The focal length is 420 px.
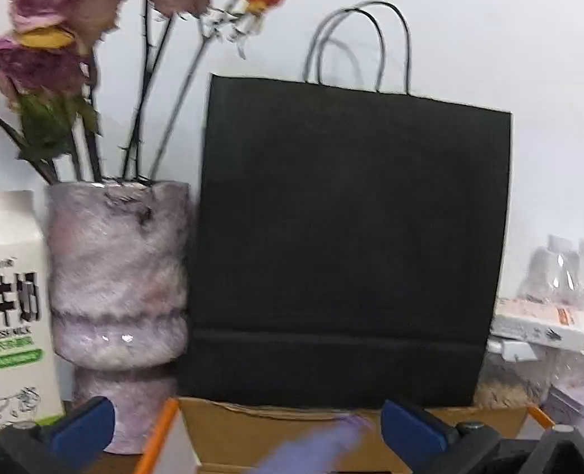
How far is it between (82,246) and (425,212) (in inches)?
10.25

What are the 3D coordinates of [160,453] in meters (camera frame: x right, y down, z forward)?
(-0.085, 0.141, 0.237)

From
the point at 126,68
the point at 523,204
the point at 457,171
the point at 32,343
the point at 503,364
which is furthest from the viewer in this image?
the point at 523,204

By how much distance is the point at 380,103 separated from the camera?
0.312 metres

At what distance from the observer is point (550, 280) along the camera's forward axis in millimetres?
434

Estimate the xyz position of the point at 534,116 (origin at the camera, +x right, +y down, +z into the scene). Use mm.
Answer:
(299, -156, 438)

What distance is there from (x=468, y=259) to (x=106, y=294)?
28.3cm

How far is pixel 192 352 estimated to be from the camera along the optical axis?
31.2 cm

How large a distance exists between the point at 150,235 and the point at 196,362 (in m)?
0.106

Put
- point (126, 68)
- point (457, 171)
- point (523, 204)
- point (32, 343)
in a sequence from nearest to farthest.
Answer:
1. point (32, 343)
2. point (457, 171)
3. point (126, 68)
4. point (523, 204)

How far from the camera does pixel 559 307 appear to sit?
0.393 metres

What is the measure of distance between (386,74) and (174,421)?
1.277ft

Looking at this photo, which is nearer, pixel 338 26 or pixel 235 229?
pixel 235 229

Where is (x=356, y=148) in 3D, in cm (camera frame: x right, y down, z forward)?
(4.9, -6.8, 31.3)

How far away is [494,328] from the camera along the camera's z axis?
0.354 meters

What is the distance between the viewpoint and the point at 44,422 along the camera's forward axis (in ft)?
0.897

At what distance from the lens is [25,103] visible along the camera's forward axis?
0.271 meters

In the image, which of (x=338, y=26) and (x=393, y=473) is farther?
(x=338, y=26)

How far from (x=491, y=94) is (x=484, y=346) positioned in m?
0.287

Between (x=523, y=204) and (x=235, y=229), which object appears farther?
(x=523, y=204)

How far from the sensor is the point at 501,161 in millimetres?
309

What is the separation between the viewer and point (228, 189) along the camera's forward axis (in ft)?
1.006

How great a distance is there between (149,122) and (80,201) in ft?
0.499
